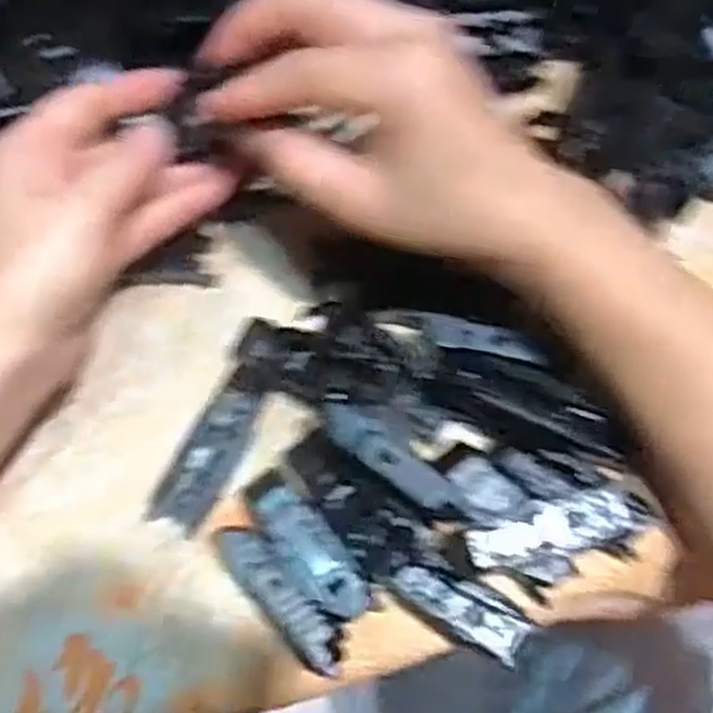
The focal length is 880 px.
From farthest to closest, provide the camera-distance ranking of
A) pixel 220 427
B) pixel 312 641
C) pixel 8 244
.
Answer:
pixel 220 427 → pixel 312 641 → pixel 8 244

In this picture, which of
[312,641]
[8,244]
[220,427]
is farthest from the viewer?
[220,427]

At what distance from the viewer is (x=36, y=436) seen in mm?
346

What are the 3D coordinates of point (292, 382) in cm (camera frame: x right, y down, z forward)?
(-2.6, 1.0, 35.1)

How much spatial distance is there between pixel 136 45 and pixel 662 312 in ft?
0.81

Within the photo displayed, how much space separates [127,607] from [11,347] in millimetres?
109

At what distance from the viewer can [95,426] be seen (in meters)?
0.35

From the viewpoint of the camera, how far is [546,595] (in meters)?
0.33

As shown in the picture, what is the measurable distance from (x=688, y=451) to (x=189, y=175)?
8.20 inches

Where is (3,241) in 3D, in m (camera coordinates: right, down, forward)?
(-0.115, -0.038, 0.282)

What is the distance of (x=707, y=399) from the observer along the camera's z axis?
314 mm

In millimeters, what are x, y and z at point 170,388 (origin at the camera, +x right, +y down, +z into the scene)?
(-76, 13, 356)

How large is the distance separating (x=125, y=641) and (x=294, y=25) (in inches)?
8.95

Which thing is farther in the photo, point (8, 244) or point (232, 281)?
point (232, 281)

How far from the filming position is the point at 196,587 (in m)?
0.33

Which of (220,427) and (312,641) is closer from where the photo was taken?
(312,641)

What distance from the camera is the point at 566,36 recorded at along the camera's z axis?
15.71 inches

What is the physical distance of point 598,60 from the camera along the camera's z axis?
1.309 ft

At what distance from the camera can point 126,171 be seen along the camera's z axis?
11.87 inches

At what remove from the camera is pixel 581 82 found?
0.40 m

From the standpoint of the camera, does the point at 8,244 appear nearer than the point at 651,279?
Yes

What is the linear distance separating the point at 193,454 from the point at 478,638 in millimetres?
128

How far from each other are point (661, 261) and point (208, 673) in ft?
0.73
